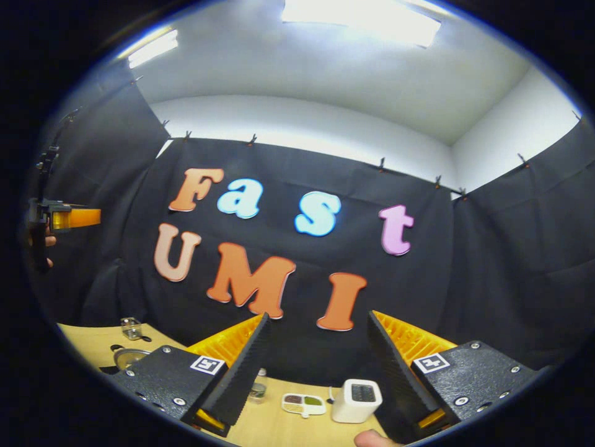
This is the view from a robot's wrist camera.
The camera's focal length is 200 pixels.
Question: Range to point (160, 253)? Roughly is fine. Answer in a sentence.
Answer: Point (160, 253) is at a depth of 0.77 meters.

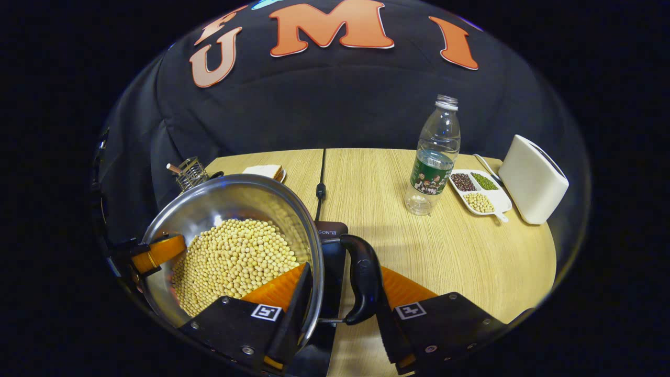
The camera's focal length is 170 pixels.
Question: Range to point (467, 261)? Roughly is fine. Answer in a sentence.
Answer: Point (467, 261) is at a depth of 0.20 meters.

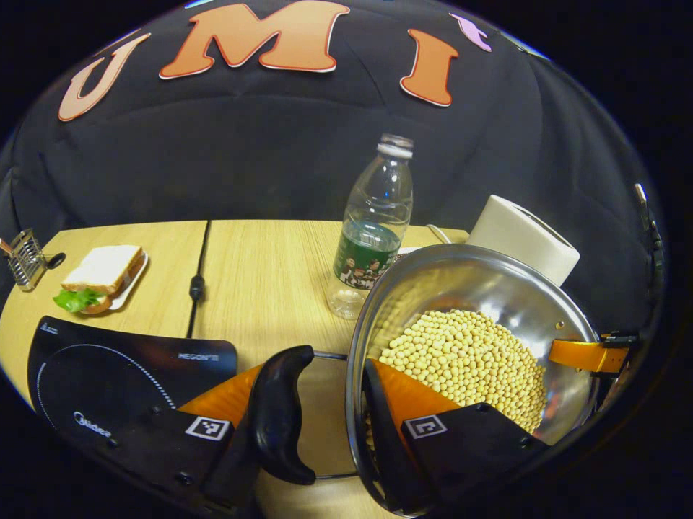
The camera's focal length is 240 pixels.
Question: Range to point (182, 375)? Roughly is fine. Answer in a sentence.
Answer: Point (182, 375) is at a depth of 0.12 meters.

